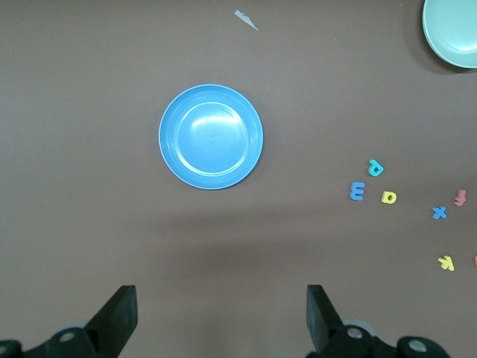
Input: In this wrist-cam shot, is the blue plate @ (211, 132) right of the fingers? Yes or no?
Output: No.
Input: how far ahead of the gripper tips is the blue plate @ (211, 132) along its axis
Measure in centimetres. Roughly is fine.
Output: 41 cm.
